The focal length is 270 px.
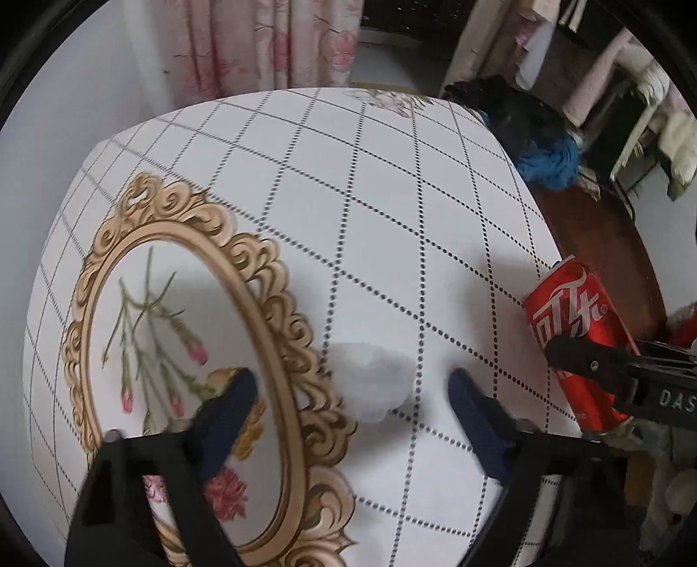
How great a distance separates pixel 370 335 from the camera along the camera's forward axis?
0.16m

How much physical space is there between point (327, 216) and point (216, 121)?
0.19 meters

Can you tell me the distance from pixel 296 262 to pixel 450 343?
0.11 m

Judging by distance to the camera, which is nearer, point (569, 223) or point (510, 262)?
point (510, 262)

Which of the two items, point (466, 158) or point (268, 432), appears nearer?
point (268, 432)

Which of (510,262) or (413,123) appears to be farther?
(413,123)

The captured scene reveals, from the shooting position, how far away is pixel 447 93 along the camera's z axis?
864mm

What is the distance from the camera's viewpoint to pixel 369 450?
135 millimetres

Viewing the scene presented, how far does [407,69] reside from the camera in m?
1.24

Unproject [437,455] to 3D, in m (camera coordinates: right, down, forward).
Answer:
(0.052, 0.097, 0.137)

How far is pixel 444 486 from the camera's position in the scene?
129 millimetres

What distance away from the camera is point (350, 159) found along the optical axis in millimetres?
212

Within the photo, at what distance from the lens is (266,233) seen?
17.7cm

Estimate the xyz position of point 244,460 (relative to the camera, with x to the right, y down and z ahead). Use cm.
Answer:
(-6.2, 9.4, 12.4)

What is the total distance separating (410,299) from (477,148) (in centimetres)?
21.5

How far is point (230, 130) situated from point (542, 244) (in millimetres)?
333

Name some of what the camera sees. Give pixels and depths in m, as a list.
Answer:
- tablecloth (348, 196): 0.196 m
- crumpled white tissue (370, 379): 0.150 m
- can (576, 307): 0.115 m

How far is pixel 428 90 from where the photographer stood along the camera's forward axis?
1.13 m
